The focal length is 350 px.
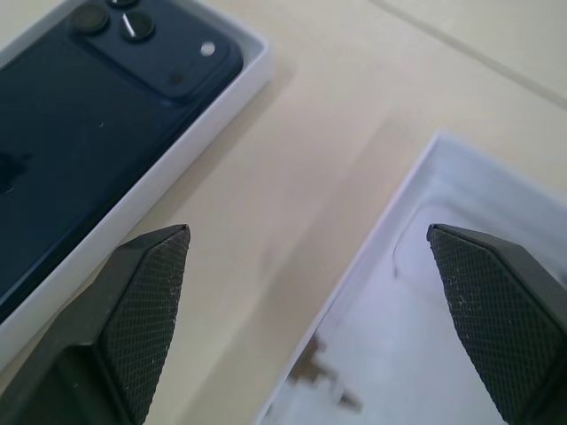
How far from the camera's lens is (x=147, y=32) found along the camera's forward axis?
15.9 cm

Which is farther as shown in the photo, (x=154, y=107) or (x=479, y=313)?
(x=154, y=107)

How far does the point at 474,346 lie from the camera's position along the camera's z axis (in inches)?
3.04

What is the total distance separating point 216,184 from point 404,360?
10.9 centimetres

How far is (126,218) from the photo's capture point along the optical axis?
0.482ft

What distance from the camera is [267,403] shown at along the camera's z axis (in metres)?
0.129

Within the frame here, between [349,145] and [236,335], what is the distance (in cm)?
10.1

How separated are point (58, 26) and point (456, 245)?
193mm

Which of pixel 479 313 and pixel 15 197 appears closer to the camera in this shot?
pixel 479 313

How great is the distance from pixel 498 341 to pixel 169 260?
2.93 inches

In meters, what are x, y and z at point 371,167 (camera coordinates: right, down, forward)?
(0.044, -0.021, 0.165)

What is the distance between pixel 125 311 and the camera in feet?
0.208

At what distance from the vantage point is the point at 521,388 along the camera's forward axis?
63 millimetres

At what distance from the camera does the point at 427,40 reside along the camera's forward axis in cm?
19.4

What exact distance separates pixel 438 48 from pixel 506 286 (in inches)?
6.62

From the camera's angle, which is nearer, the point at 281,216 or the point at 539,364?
the point at 539,364

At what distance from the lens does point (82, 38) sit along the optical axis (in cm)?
16.0

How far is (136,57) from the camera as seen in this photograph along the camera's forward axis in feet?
0.515

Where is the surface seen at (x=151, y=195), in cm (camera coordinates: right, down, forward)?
(-5.6, -0.7, 15.4)

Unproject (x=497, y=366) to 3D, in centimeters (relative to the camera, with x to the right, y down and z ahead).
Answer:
(4.4, 3.1, 7.0)

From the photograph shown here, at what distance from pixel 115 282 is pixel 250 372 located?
0.086m
